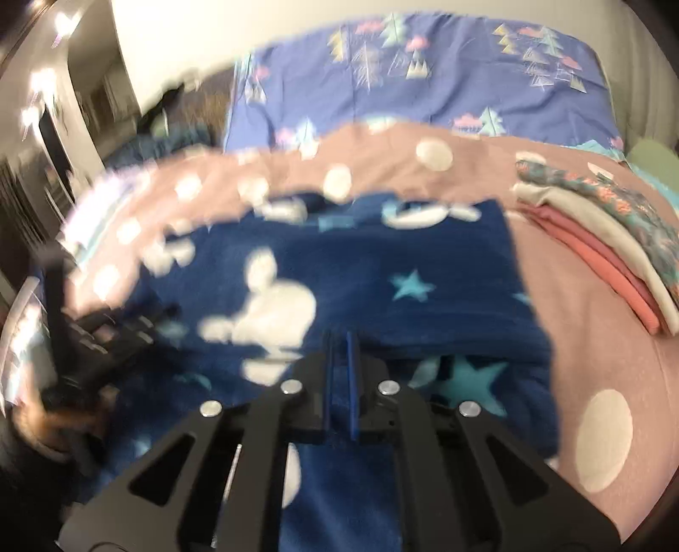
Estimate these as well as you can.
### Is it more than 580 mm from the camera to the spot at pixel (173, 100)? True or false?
True

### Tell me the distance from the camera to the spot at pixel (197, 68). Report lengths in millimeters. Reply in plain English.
Along the camera's viewing axis, the spot at pixel (197, 68) is 868 mm out.

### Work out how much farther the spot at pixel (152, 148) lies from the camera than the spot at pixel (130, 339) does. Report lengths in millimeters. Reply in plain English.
Relative to the spot at pixel (130, 339), the spot at pixel (152, 148) is further back by 654 mm.

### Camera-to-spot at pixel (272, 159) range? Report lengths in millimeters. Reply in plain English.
The camera depth at the spot at pixel (272, 159) is 629 mm.

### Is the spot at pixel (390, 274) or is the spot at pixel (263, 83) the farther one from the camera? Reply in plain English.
Depth comparison of the spot at pixel (390, 274) and the spot at pixel (263, 83): the farther is the spot at pixel (263, 83).

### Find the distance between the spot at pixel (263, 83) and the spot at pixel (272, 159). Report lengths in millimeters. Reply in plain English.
Straight-line distance, the spot at pixel (263, 83) to the spot at pixel (272, 159): 473 mm.

